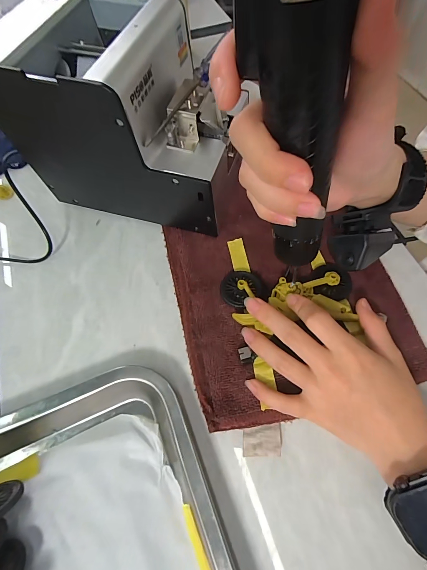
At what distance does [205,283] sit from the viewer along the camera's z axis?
27.9cm

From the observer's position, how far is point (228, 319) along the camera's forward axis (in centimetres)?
26.6

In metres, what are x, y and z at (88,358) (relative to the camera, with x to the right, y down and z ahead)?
(-0.106, 0.064, 0.271)

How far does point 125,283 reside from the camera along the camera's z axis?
0.299m

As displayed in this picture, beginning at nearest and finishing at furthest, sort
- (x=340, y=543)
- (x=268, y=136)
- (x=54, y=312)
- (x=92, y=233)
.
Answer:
(x=268, y=136) < (x=340, y=543) < (x=54, y=312) < (x=92, y=233)

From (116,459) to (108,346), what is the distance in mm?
90

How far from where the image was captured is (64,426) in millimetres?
246

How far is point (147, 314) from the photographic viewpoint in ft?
0.936

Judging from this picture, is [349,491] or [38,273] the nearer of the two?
[349,491]

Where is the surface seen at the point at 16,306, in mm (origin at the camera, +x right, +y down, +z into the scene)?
(-182, 20, 299)

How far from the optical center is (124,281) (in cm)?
30.0

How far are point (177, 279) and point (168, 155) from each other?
112 millimetres

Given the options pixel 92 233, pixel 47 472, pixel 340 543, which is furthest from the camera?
pixel 92 233

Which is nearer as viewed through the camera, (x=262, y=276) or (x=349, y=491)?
(x=349, y=491)

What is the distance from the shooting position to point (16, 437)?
0.242m

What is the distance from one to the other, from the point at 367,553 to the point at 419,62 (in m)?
1.929

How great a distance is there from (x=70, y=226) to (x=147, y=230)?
0.083 meters

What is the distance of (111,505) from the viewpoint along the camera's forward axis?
216 mm

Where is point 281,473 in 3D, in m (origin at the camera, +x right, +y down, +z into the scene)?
(0.053, 0.142, 0.219)

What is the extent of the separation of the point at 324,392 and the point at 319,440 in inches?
1.85

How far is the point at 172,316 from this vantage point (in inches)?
11.10

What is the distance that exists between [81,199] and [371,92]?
293mm
